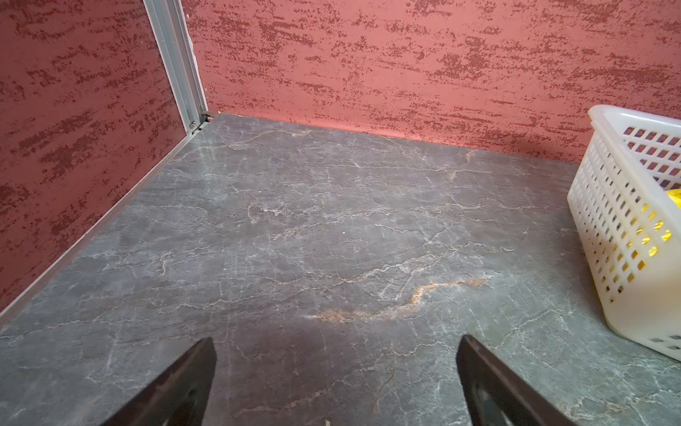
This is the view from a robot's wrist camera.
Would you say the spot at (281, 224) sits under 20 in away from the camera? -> Yes.
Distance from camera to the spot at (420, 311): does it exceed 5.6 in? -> Yes.
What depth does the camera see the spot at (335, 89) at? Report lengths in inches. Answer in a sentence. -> Measured from the camera, the spot at (335, 89) is 15.9 in away.
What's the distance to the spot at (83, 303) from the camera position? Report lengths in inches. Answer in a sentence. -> The camera's distance to the spot at (83, 303) comes out to 7.3 in.
